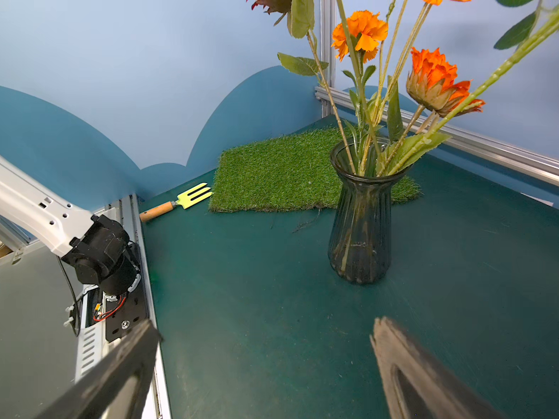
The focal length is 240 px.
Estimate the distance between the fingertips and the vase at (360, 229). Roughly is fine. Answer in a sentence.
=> The straight-line distance between the gripper tips and the vase at (360, 229) is 30 cm.
